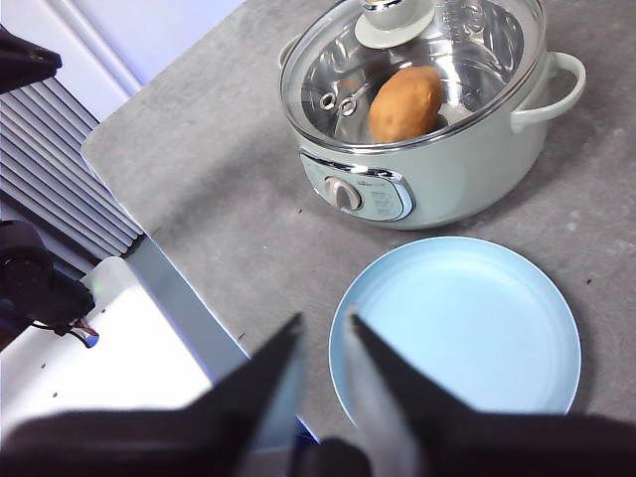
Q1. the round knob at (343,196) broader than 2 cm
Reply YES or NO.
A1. YES

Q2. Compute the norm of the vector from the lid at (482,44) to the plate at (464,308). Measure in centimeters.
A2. I get 26.7 cm.

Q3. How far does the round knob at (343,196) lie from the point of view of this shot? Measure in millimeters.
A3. 408 mm, roughly.

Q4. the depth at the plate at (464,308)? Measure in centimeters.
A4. I'd say 39.8 cm.

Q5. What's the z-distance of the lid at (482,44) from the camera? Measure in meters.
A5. About 0.455 m.

